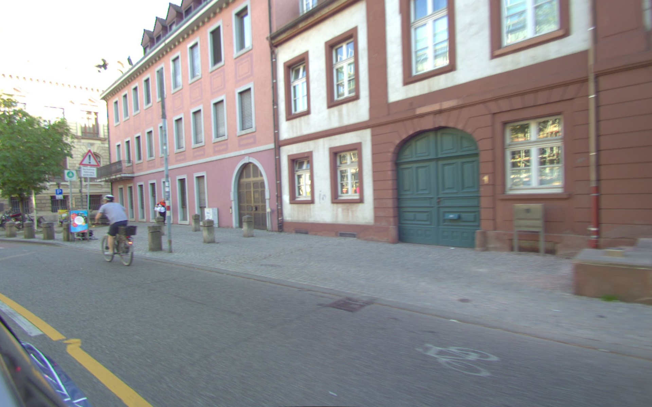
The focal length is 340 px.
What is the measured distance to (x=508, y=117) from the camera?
7.96 meters

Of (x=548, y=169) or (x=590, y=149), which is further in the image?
(x=548, y=169)

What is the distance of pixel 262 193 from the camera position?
612 inches

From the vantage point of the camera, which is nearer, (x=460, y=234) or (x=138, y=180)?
(x=460, y=234)

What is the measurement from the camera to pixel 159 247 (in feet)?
34.9

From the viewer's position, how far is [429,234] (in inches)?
383

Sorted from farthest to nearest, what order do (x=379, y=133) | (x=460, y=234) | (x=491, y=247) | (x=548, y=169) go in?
(x=379, y=133), (x=460, y=234), (x=491, y=247), (x=548, y=169)

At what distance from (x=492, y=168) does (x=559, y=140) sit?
1400 millimetres

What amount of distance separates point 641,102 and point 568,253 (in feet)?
9.92

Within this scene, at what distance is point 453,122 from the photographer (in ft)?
29.0

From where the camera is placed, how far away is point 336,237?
12.0m

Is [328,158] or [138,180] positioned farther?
[138,180]

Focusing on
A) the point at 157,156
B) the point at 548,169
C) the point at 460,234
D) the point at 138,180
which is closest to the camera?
the point at 548,169

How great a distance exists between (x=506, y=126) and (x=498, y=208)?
1903mm

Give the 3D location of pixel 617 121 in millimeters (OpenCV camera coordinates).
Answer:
(5552, -1475, 6346)

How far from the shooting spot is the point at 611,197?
6.46m

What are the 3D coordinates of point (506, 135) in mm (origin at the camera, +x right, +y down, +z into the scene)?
(4412, -1562, 8075)

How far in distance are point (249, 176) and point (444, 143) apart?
9765mm

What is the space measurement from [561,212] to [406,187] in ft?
13.1

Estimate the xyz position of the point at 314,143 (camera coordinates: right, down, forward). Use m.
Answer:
(-0.25, -2.15, 12.67)

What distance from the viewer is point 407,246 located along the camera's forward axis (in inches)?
389

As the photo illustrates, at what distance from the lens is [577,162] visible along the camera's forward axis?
6.99 metres

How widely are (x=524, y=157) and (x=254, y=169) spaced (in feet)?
36.2
